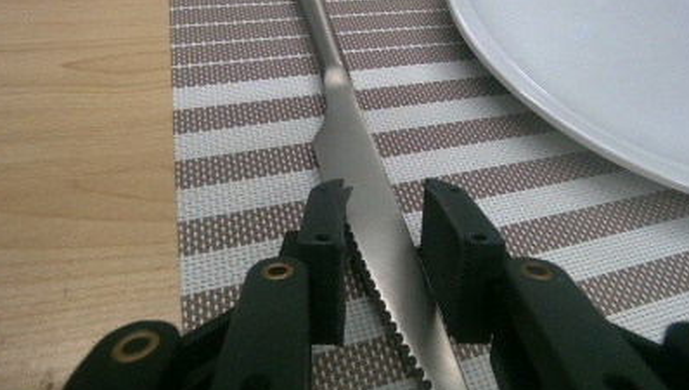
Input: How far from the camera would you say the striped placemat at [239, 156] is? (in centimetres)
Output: Maybe 12.5 centimetres.
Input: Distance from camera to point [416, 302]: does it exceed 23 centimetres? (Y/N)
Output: N
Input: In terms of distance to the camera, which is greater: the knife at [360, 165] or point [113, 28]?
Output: Point [113, 28], it's more distant.
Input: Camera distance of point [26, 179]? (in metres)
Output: Roughly 0.113 metres.
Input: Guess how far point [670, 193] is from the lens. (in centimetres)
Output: Its depth is about 13.7 centimetres.
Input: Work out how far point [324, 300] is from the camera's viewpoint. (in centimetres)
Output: About 7.3 centimetres.
